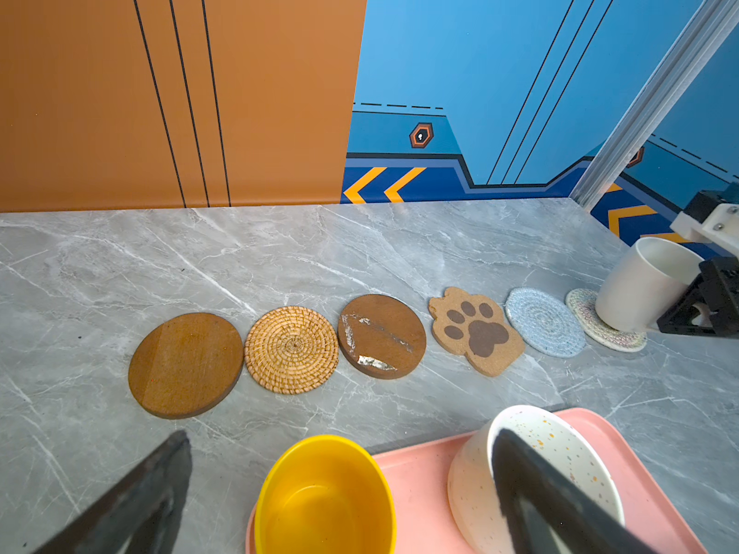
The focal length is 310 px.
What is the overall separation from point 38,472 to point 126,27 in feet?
1.440

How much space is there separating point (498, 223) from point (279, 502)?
556mm

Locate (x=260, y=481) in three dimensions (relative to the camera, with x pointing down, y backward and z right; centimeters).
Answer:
(16.7, -26.7, -9.6)

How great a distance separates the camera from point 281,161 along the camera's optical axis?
0.509m

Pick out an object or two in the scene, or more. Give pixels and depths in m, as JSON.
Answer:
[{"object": "back wall", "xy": [126, 96], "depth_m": 0.381}, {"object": "paw coaster", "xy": [476, 330], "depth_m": 0.422}, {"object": "yellow mug", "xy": [323, 503], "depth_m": 0.260}, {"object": "cream mug", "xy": [634, 287], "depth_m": 0.417}]

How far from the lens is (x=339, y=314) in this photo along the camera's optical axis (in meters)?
0.403

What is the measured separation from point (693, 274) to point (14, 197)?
915 millimetres

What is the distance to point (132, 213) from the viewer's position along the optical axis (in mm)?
447

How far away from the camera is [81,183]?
43.1 cm

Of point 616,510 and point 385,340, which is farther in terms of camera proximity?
point 385,340

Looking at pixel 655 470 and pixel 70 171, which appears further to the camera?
pixel 70 171

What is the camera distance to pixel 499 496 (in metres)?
0.099

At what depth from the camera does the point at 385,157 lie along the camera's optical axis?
568 mm

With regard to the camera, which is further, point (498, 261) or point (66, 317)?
point (498, 261)

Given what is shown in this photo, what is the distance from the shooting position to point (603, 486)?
0.236 meters

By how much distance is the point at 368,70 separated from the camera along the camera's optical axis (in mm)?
459

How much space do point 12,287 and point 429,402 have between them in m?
0.496

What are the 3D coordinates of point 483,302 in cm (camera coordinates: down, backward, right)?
(3.3, -45.9, 15.9)
